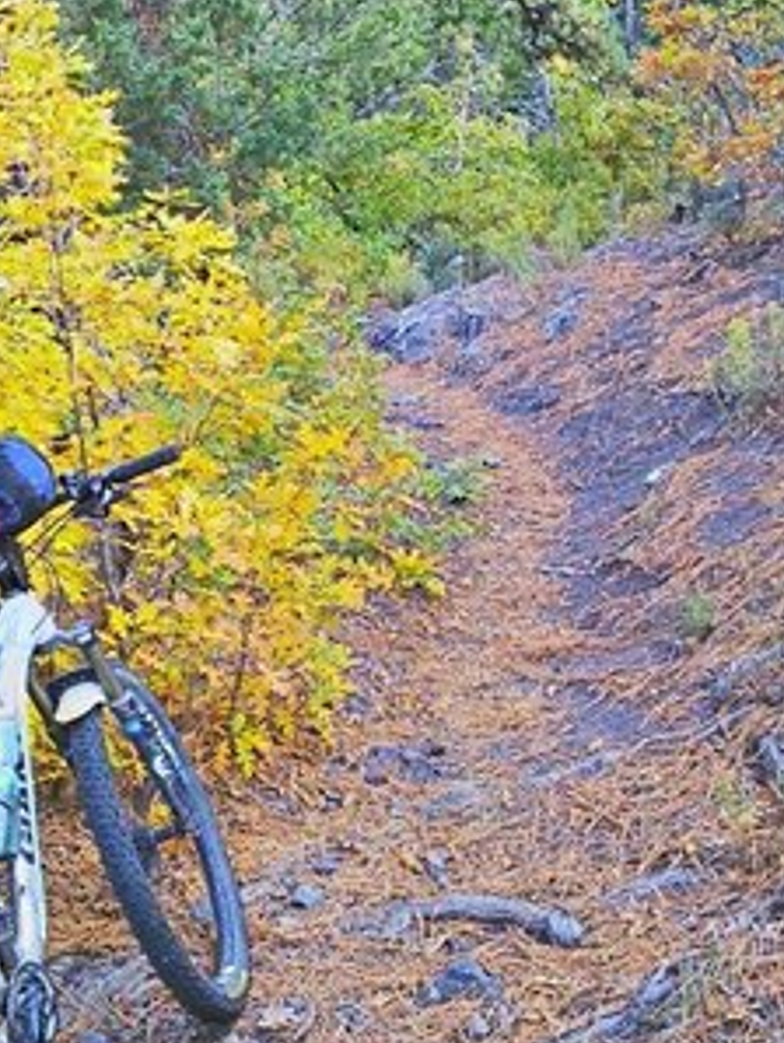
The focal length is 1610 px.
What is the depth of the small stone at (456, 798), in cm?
427.0
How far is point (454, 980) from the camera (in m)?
3.277
